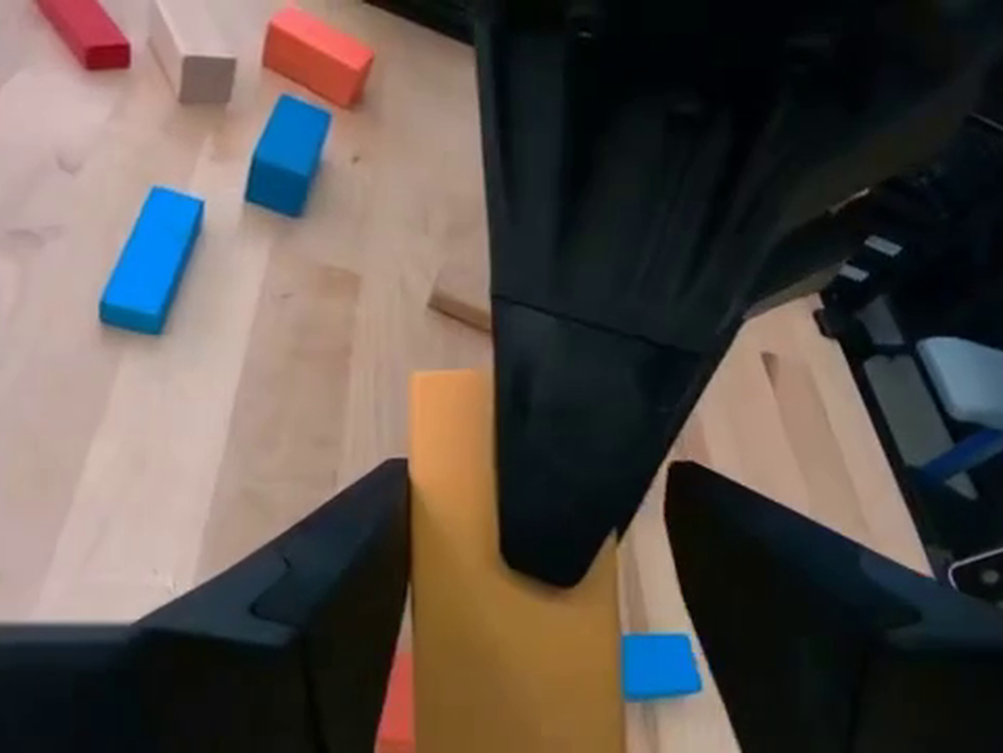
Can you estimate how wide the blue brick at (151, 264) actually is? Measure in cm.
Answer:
2.6
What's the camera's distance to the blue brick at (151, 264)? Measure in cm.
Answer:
29.5
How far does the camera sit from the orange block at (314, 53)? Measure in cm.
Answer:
41.2
